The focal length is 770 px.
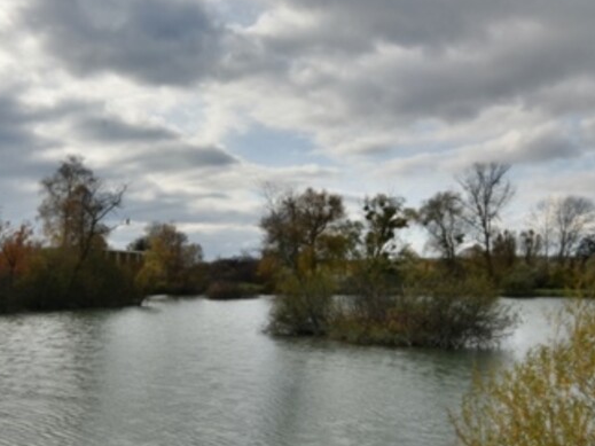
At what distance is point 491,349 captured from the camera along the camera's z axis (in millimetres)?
24213

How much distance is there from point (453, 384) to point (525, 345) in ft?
24.0

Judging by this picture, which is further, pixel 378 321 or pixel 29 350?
pixel 378 321

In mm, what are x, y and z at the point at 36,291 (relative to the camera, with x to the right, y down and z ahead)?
(-14280, 3765, 40647)

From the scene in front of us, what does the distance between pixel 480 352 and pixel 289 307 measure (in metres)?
7.74

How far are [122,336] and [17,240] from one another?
69.0 feet

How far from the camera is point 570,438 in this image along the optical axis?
5.25m

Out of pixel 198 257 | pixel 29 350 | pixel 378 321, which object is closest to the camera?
pixel 29 350

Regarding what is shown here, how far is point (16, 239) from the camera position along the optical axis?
45.4 meters

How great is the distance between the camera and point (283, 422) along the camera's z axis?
12451mm

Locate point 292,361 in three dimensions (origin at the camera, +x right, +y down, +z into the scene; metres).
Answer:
(-0.16, 3.83, 21.04)

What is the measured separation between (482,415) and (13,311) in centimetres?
3579

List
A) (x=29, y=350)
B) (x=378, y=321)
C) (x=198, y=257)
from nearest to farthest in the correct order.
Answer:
1. (x=29, y=350)
2. (x=378, y=321)
3. (x=198, y=257)

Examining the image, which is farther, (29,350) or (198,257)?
(198,257)

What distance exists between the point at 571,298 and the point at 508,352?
14.4 m

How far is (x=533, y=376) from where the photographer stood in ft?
19.4

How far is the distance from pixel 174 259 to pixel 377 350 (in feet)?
146

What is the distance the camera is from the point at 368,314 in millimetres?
26811

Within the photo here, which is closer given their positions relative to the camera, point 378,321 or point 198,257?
point 378,321

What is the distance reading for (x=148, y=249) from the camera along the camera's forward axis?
72.4m

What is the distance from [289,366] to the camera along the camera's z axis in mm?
20012

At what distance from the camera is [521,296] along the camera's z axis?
49259mm

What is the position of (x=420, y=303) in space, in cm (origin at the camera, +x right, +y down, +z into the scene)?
(389, 266, 2554)
